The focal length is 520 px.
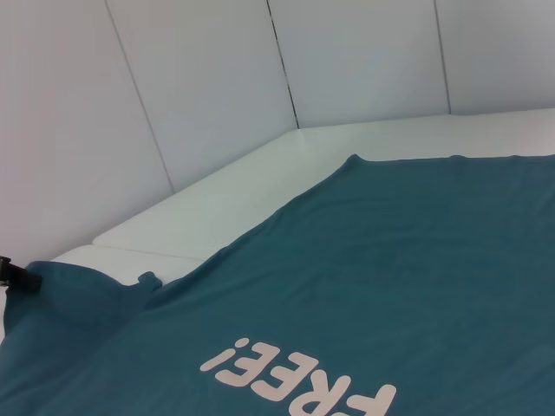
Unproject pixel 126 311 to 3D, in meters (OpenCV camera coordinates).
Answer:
(-0.179, 0.116, 0.604)

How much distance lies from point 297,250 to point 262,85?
65.3 cm

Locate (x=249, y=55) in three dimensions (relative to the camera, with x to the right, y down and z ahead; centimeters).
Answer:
(-7.3, -34.2, 116.2)

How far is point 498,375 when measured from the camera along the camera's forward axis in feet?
1.18

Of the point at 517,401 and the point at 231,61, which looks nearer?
the point at 517,401

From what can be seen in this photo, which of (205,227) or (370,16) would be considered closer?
(205,227)

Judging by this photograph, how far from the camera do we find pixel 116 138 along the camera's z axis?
3.169 feet

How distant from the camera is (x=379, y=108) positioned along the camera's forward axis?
3.633 feet

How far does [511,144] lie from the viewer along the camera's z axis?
2.588 ft

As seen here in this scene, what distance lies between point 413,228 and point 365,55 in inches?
22.25

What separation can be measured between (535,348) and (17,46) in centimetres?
83.0

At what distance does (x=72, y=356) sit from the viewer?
54.0 centimetres

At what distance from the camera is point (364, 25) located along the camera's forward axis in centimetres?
103.6

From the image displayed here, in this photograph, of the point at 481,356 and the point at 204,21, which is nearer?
the point at 481,356

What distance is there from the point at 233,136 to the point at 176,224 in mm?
352

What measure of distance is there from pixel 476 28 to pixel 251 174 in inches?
18.69

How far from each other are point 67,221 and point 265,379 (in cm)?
61.7

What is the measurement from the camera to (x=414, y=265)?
1.741 feet

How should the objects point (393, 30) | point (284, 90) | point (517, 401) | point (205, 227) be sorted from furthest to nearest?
point (284, 90), point (393, 30), point (205, 227), point (517, 401)

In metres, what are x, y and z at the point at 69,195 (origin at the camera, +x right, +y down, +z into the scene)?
(-0.366, -0.025, 0.911)

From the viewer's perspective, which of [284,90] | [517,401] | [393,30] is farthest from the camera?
[284,90]

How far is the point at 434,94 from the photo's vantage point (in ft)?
3.31

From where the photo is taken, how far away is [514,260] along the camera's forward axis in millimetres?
491
